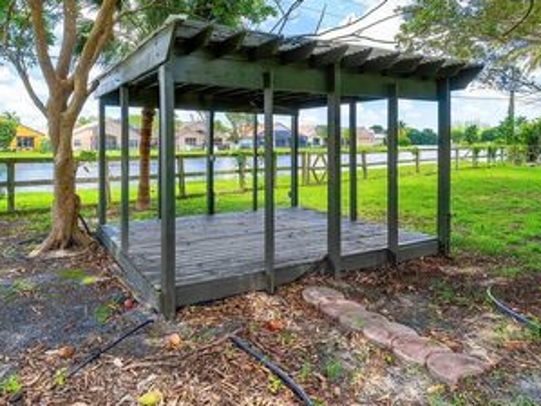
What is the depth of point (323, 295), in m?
3.820
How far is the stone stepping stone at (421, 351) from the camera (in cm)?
279.3
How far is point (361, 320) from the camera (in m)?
3.286
